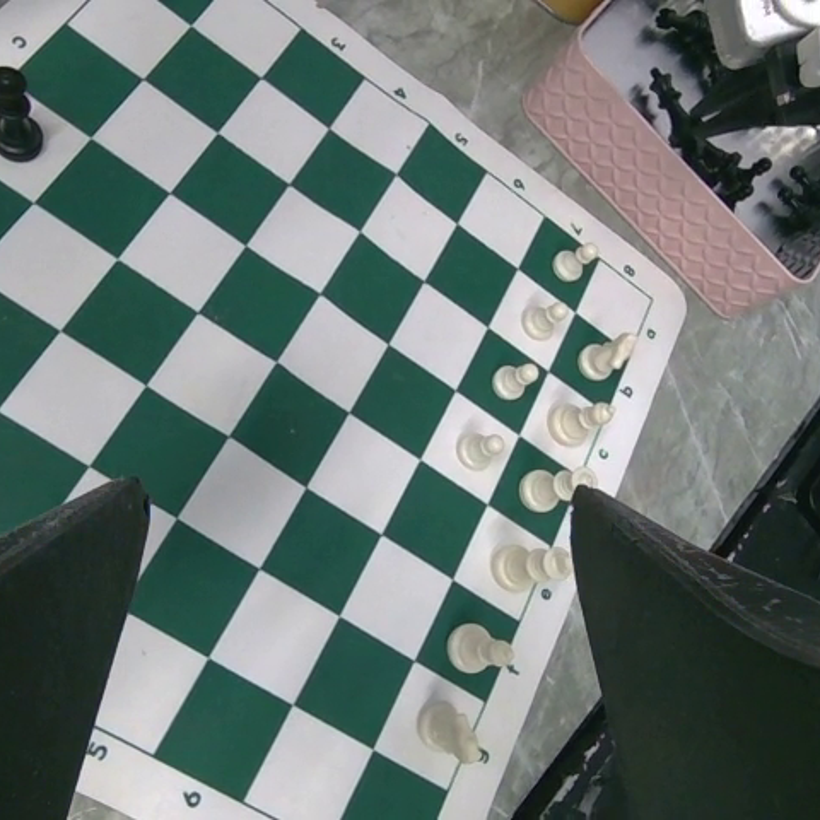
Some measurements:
To avoid the black pawn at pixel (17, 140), the gripper should sidestep right.
If the robot picked up the black pawn, it would carry it to the board at pixel (229, 289) by moving it to the right in the frame.
Sliding the board at pixel (229, 289) over to the black pawn would move it in the image in this vertical direction: up.
